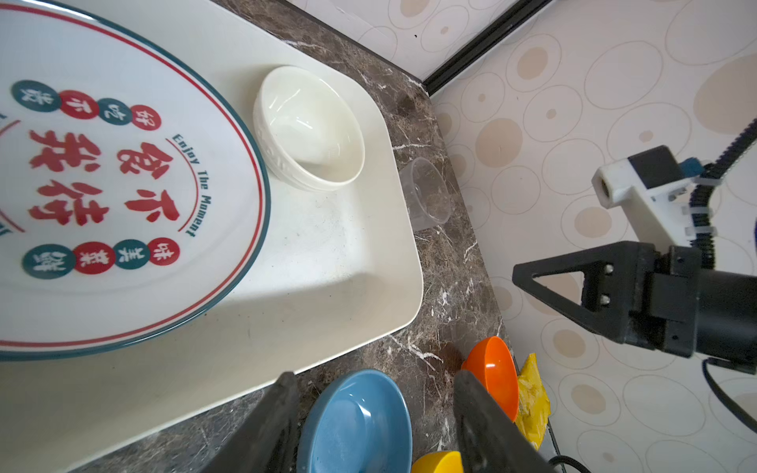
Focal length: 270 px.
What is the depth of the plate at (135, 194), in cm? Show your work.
True span ≈ 19.6 cm
Edge pixels: (135, 34), (135, 342)
Span in the image = 342 - 34 = 308 px
Distance from the camera = focal length · true span / span in the image = 270 · 19.6 / 308 = 17.2 cm
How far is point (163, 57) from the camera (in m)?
0.199
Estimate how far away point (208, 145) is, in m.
0.218
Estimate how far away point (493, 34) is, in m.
0.586
